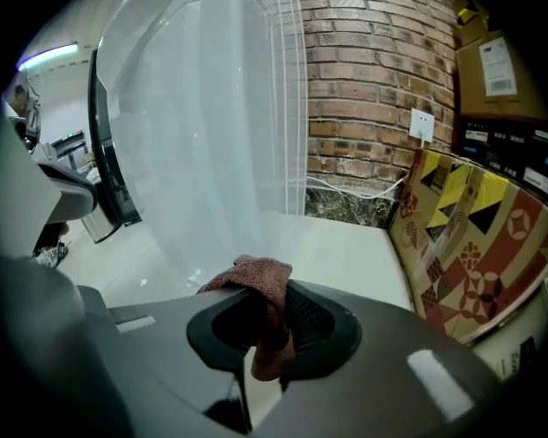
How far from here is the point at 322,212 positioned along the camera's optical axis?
0.494m

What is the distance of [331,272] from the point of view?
0.327 meters

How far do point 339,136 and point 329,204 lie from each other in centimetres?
23.8

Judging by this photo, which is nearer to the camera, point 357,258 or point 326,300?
point 326,300

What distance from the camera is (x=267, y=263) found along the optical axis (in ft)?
0.334

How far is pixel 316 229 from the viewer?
0.467 metres

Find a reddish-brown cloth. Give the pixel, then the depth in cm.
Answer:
(256, 279), 9.0 cm

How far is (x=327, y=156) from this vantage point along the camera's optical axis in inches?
15.53

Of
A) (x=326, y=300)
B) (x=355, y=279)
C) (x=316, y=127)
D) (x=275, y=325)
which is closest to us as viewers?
(x=326, y=300)

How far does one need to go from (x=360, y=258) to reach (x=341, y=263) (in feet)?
0.221

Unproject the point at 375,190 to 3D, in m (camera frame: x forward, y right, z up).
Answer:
(0.377, 0.352, 0.098)

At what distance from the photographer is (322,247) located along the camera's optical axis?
400 mm

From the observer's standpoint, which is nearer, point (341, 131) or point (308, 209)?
point (341, 131)

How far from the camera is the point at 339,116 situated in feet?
1.018

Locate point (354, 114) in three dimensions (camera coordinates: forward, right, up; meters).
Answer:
(0.289, 0.239, 0.311)

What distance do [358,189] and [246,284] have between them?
1.552ft

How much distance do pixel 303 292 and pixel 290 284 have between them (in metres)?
0.014

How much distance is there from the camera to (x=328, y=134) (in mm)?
354
